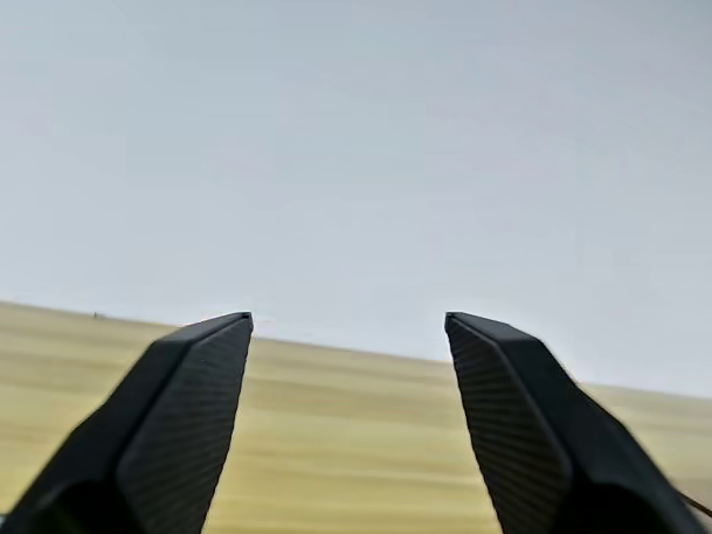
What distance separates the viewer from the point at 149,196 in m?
0.565

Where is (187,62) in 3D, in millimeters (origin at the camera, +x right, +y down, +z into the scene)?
(-246, -298, 535)

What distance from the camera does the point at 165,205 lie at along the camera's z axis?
570mm

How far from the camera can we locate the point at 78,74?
0.524 m

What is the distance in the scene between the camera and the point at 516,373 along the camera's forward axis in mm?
64

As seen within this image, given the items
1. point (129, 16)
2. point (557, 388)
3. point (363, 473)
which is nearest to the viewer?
point (557, 388)

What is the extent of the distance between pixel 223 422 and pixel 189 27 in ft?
2.035

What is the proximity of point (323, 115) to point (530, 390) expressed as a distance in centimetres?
57.6

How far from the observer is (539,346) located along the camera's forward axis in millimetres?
70

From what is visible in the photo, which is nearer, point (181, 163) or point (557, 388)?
point (557, 388)

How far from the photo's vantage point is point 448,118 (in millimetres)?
587

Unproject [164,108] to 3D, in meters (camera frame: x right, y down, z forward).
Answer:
(-0.288, -0.238, 0.545)

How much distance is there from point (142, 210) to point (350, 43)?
0.412 meters

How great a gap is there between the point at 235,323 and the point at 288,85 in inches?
21.70

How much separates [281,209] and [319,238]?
7.9 centimetres

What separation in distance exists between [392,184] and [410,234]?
0.296ft

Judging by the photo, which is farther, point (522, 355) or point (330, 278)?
point (330, 278)

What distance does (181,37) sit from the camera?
20.81 inches

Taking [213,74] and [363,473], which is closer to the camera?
[363,473]

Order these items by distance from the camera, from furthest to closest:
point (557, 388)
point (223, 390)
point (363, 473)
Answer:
point (363, 473) → point (223, 390) → point (557, 388)

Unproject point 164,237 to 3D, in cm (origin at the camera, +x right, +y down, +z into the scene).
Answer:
(-31.3, -4.7, 58.0)

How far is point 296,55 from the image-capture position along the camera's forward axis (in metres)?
0.549

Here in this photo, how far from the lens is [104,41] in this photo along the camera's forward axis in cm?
51.8
